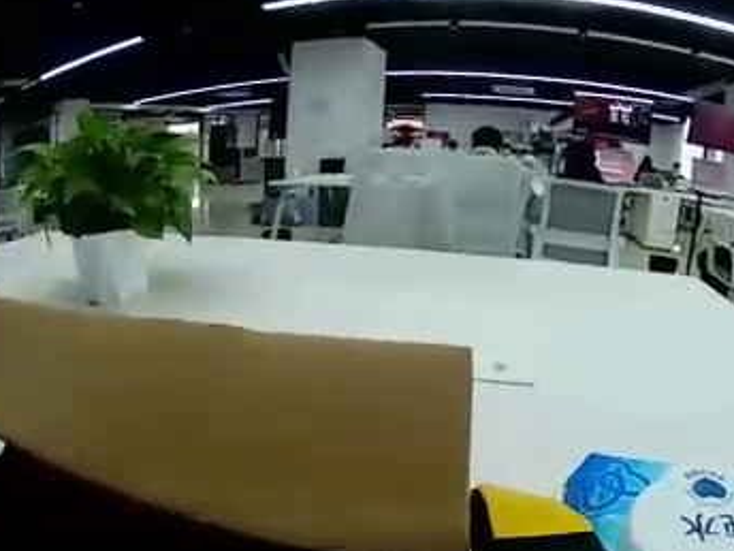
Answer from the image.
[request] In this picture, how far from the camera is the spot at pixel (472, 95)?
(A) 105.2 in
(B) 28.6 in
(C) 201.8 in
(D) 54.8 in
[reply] C
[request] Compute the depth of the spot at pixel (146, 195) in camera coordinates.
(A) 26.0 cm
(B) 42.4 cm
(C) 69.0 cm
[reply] C
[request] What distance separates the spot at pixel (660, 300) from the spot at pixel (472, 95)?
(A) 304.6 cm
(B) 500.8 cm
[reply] B
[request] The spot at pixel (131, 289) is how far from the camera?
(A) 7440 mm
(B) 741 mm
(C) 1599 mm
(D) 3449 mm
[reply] B
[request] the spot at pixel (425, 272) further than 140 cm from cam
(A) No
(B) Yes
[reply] A
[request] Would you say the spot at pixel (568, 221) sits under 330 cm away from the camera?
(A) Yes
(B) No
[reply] A
